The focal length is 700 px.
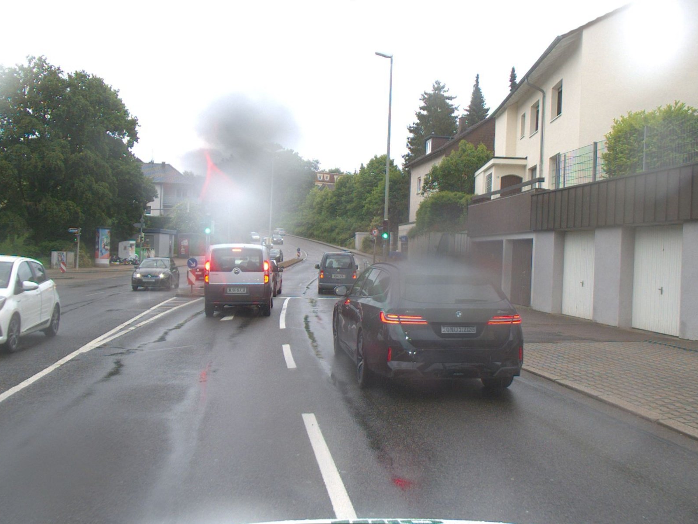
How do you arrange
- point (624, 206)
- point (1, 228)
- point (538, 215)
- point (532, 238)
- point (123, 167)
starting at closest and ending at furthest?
1. point (624, 206)
2. point (538, 215)
3. point (532, 238)
4. point (1, 228)
5. point (123, 167)

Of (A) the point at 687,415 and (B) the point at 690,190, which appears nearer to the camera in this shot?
(A) the point at 687,415

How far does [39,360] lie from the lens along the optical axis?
10.5 meters

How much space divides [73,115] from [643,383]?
63.4 m

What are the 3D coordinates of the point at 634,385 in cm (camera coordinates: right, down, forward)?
(348, 143, 859)

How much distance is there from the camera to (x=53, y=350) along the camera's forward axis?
11.5m

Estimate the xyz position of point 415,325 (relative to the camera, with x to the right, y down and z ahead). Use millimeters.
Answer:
(697, 637, 7365)

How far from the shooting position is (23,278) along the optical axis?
12153mm

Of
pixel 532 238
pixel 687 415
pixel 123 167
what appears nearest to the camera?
pixel 687 415

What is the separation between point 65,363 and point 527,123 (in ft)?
90.2

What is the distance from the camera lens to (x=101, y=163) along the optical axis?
2460 inches

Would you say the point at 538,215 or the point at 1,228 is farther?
the point at 1,228

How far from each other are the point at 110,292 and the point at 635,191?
18950 millimetres

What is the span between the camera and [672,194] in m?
14.8

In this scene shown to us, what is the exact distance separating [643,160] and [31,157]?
52.6 meters

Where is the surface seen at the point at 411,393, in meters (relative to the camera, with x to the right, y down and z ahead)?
(0.65, 1.30, 7.35)

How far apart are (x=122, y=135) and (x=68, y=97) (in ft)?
37.6

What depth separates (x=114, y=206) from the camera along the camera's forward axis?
6972cm

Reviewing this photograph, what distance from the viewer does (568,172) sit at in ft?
85.9

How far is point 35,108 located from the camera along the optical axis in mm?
57634

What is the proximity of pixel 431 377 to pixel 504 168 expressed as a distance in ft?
90.3

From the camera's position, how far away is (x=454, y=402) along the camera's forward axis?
291 inches

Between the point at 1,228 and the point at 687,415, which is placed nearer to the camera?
the point at 687,415
